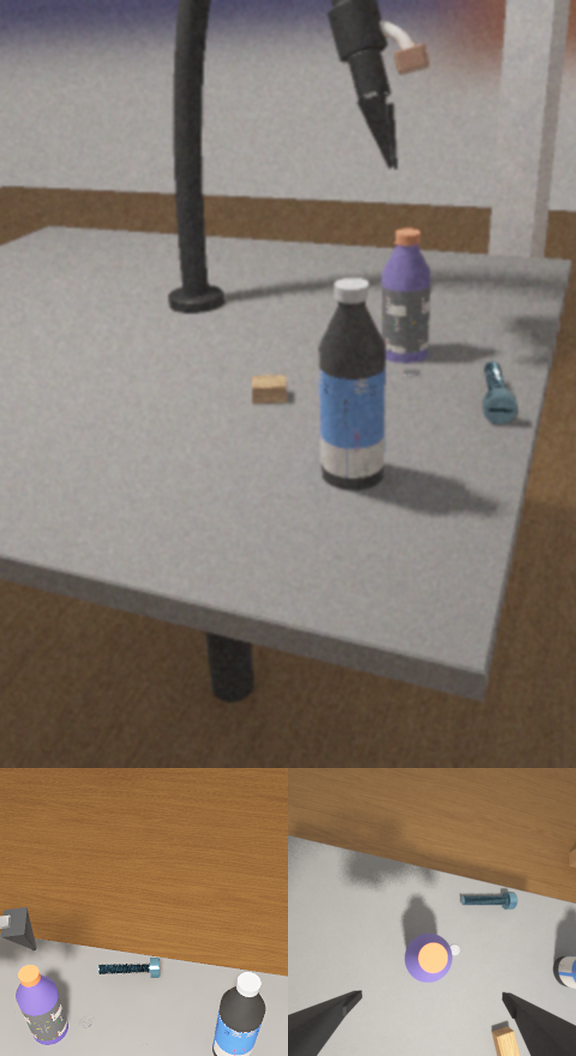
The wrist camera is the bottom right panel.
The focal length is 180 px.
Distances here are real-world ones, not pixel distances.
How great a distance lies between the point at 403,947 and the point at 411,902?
0.295 feet

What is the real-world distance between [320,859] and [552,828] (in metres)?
1.875

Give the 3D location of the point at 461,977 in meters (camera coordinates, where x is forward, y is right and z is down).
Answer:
(0.339, 0.057, 0.126)

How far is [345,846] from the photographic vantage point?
1.276 metres

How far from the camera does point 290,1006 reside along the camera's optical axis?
302 mm

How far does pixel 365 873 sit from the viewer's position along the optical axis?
1.208 ft

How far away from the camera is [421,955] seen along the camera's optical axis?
179 mm

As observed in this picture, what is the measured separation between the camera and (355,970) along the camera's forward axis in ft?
1.062

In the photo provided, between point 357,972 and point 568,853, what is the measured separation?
187.6cm

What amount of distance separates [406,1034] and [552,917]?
387 mm

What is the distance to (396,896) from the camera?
1.193 ft

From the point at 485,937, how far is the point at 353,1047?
29.9 cm

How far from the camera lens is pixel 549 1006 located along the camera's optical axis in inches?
13.44

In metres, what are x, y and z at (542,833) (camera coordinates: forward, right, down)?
(1.499, 0.983, -0.695)

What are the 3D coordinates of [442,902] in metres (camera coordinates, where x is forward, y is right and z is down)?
(0.370, 0.021, -0.020)

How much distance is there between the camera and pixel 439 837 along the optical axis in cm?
137.4

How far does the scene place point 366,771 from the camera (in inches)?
56.98

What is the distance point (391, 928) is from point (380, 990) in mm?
111
